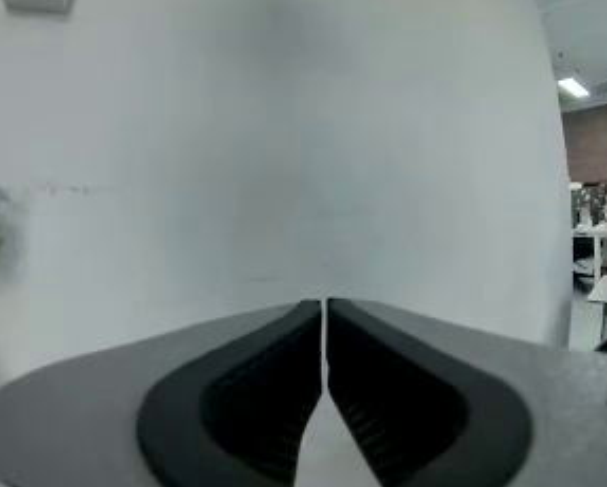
Is it the case that point (x=599, y=51) lies farther from the camera than the plain white wall at (x=290, y=28)? Answer yes or no. Yes.
So how far is point (x=144, y=236) from the plain white wall at (x=290, y=28)? Give it in meters. Approx. 0.40 meters.
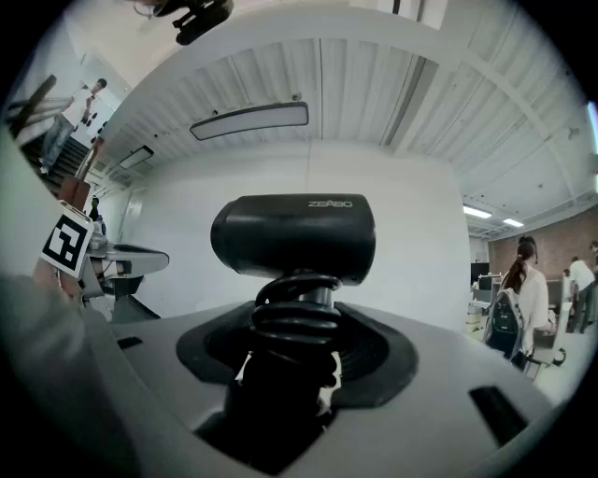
Is it the case that point (x=416, y=208) lies farther from the camera than point (x=182, y=238)? Answer yes or no. No.
So how far is point (x=208, y=116) from point (x=416, y=208)? Give it in meters. Approx. 2.56 meters.
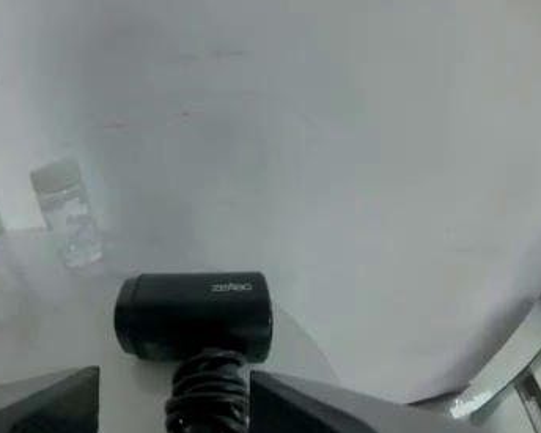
Is it the case that point (x=398, y=263) lies farther from the camera than point (x=153, y=172)? Answer yes or no. Yes.
So how far is point (x=164, y=137) from point (x=153, y=172)? Give it in meters. Approx. 0.06 meters.
